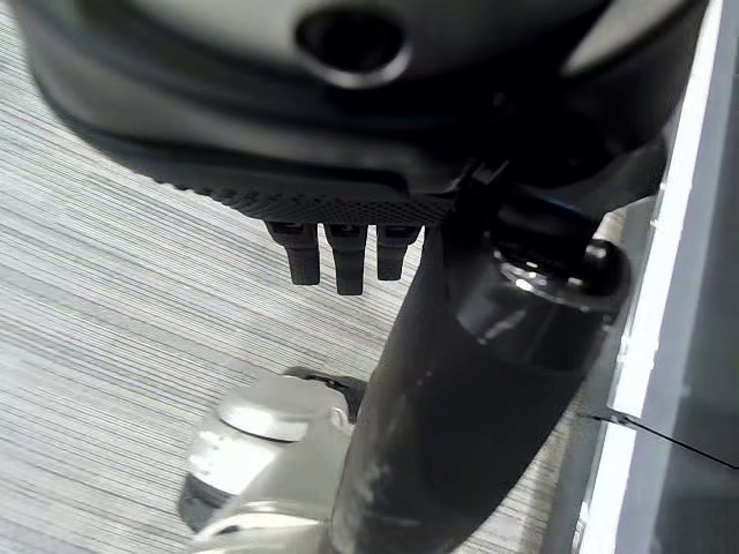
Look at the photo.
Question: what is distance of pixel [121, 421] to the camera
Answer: Approximately 51 cm

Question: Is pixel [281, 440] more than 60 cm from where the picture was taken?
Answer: No

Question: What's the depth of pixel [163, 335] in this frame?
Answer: Approximately 54 cm

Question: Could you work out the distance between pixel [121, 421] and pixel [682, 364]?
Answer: Approximately 86 cm

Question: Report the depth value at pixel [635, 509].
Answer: Approximately 51 cm

